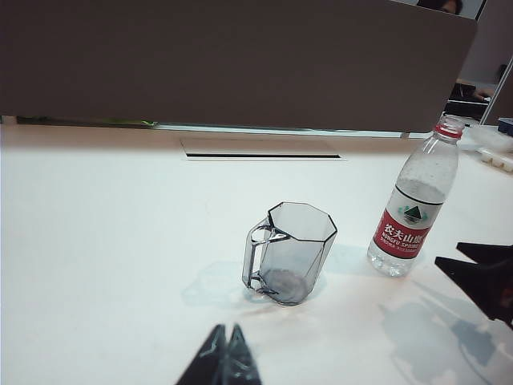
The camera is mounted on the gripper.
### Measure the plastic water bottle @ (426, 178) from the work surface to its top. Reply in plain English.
The plastic water bottle @ (426, 178) rises 21.9 cm from the work surface.

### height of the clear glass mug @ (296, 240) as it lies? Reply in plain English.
The clear glass mug @ (296, 240) rises 10.2 cm from the work surface.

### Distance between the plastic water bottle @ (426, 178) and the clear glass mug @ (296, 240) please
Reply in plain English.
The actual distance between the plastic water bottle @ (426, 178) and the clear glass mug @ (296, 240) is close to 19.5 cm.

